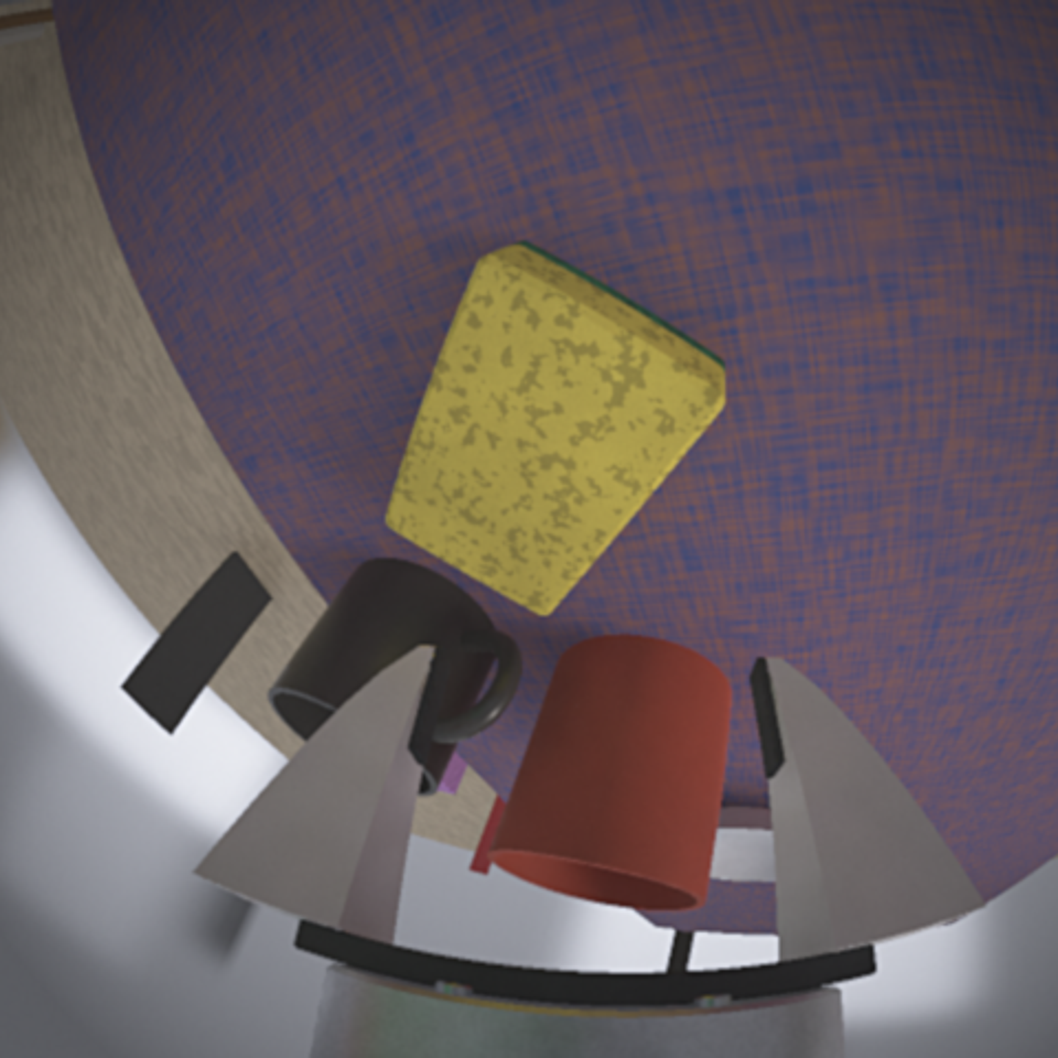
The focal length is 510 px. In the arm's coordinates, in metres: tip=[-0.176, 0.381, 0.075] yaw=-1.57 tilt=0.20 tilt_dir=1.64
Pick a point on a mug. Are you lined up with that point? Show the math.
Mug: pixel (622, 776)
Going straight down, the gripper lands at: (649, 482)
Offset right in the image ~ 0.009 m (measured in the arm's xy plane; from this camera angle, the point appears left of the landing spot)
Offset up in the image ~ -0.080 m
Image right, in the arm's axes = (cos(yaw), sin(yaw)) = (cos(-1.57), sin(-1.57)) = (0.001, -1.000)
Image up, in the arm's axes = (-sin(yaw), cos(yaw)) = (1.000, 0.001)
Move = offset right * image right + offset up * image up = 0.009 * (0.001, -1.000) + (-0.080) * (1.000, 0.001) = (-0.080, -0.009) m
Goal = tip + move = (-0.176, 0.381) + (-0.080, -0.009) = (-0.256, 0.372) m
Length of the move = sqrt((-0.080)**2 + (-0.009)**2) = 0.081 m
Lined up (within 0.02 m)? 0.081 >= 0.02, so no
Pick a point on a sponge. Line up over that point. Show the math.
Sponge: pixel (547, 424)
Going straight down, the gripper lands at: (649, 482)
Offset right in the image ~ -0.026 m
Offset up in the image ~ 0.032 m
Image right, in the arm's axes = (cos(yaw), sin(yaw)) = (cos(-1.57), sin(-1.57)) = (0.001, -1.000)
Image up, in the arm's axes = (-sin(yaw), cos(yaw)) = (1.000, 0.001)
Move = offset right * image right + offset up * image up = -0.026 * (0.001, -1.000) + 0.032 * (1.000, 0.001) = (0.032, 0.026) m
Goal = tip + move = (-0.176, 0.381) + (0.032, 0.026) = (-0.144, 0.407) m
Length of the move = sqrt(0.032**2 + 0.026**2) = 0.041 m
Lined up to begin with (within 0.02 m)? 0.041 >= 0.02, so no
